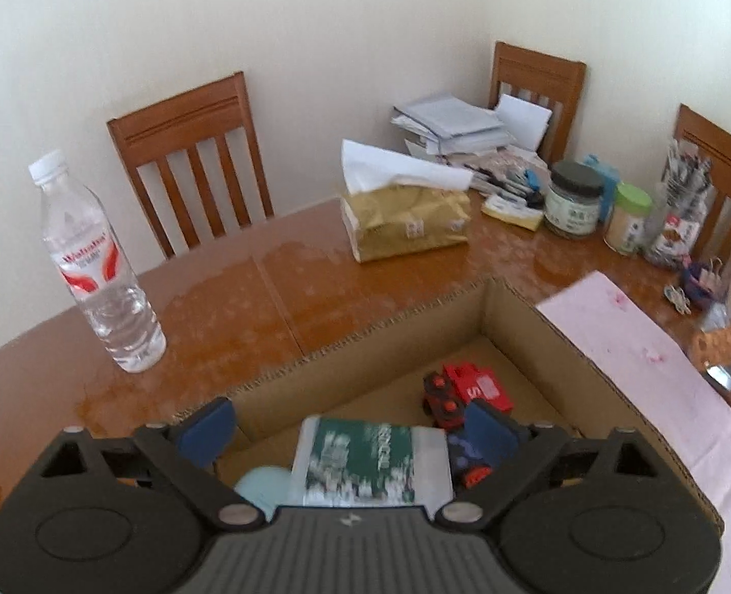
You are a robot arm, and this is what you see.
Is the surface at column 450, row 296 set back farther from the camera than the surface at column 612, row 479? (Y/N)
Y
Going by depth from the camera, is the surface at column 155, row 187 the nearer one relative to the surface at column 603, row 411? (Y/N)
N
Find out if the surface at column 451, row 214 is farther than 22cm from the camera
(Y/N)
Y
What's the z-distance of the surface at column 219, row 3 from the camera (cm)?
roughly 72.1cm
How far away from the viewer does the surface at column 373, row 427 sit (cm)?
roughly 20.9cm
